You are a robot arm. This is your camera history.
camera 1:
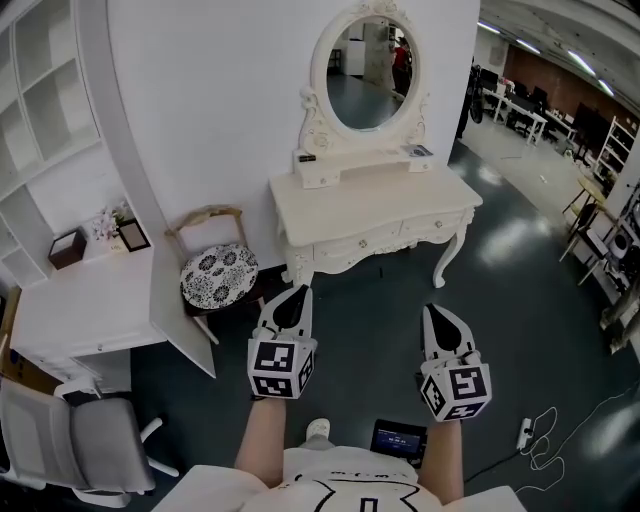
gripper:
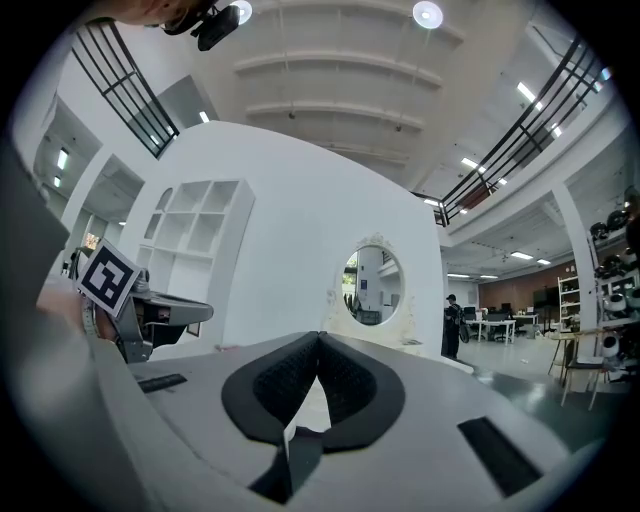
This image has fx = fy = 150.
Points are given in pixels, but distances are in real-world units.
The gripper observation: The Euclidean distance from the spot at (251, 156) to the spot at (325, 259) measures 1.42 m.
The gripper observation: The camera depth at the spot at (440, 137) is 2.95 m.
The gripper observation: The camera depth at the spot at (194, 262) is 0.97 m.
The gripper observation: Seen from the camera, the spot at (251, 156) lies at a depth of 1.41 m.
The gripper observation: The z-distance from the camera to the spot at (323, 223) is 1.17 m.
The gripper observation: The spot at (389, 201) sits 1.25 m from the camera.
